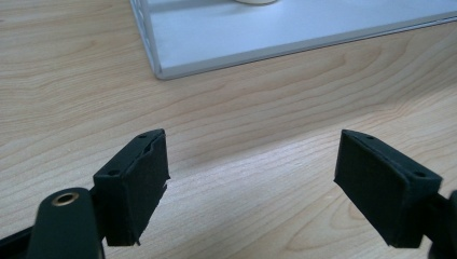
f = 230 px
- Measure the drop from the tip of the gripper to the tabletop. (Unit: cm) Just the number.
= 4.7
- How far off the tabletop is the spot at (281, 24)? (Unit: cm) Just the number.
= 1.5
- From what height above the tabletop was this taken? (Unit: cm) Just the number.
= 14.4
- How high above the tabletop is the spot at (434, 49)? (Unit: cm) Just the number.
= 0.0
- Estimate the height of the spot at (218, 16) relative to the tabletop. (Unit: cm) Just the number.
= 1.5
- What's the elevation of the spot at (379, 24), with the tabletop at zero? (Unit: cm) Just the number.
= 1.6
